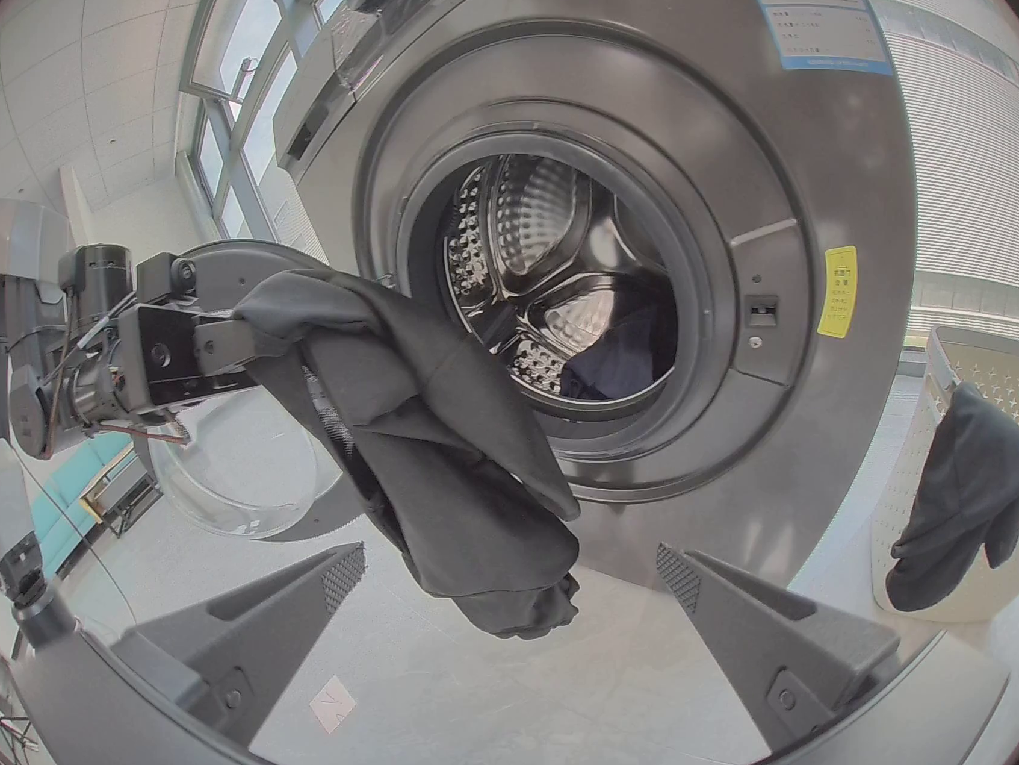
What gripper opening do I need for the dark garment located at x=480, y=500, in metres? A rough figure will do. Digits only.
0.10
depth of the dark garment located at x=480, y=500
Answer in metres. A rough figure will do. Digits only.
0.20
